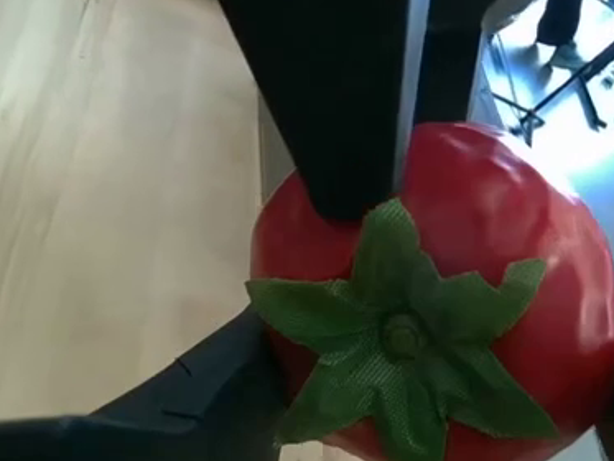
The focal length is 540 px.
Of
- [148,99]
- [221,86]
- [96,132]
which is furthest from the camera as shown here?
[221,86]

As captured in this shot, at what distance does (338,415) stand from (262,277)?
24 mm

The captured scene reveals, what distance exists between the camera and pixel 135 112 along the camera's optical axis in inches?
12.53

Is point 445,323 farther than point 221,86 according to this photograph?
No

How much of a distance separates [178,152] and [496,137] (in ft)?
0.836

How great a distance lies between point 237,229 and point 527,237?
244mm

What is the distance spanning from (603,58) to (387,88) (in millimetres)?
3165

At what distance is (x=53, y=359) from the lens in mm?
237

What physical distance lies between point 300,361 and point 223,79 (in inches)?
12.04

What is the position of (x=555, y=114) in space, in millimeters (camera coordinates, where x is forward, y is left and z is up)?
(2558, -1272, 598)

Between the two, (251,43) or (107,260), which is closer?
(251,43)

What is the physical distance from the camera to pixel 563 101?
268.2 centimetres

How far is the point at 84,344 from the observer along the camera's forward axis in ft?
0.804

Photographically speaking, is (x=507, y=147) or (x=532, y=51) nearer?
(x=507, y=147)

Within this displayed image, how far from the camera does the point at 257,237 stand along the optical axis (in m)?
0.094

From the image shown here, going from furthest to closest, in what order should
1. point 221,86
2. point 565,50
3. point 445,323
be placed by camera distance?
point 565,50 > point 221,86 > point 445,323

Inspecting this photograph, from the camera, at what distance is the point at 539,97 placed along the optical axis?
8.273 feet

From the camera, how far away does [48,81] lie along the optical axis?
0.303 meters

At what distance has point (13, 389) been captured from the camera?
0.745 feet

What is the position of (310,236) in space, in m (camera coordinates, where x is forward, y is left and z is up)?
(0.086, -0.001, -0.001)

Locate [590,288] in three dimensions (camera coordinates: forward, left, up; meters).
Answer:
(0.075, -0.043, -0.009)

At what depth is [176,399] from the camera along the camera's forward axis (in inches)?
2.61
